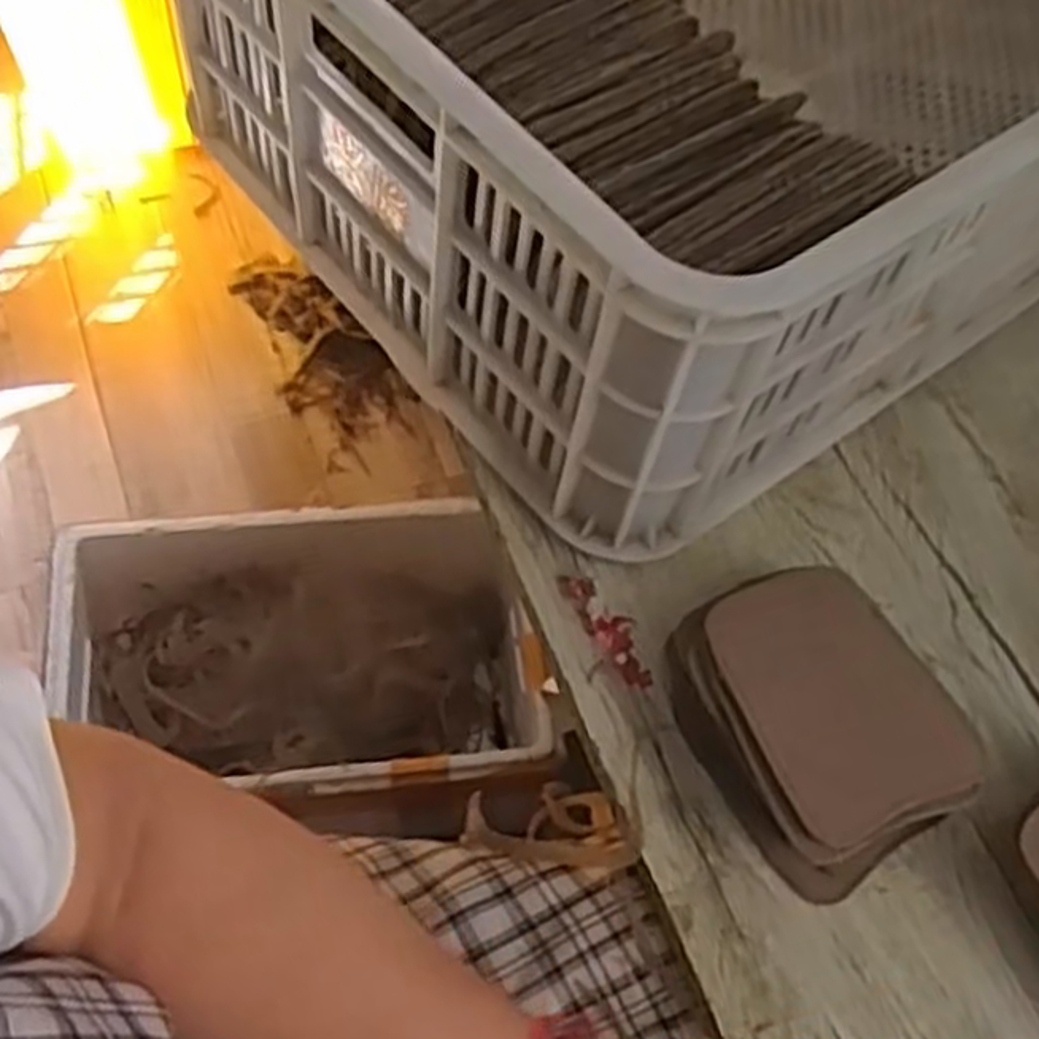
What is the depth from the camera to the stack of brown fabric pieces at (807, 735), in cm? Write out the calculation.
Edge pixels: (719, 593), (906, 839)
Real span across the line of sight ≈ 13.8 cm
Span in pixels = √((906 - 719)² + (839 - 593)²) = 309 px
Focal length ≈ 1160 px
Distance from the camera = focal length × real span / span in pixels = 1160 × 13.8 / 309 = 51.8 cm
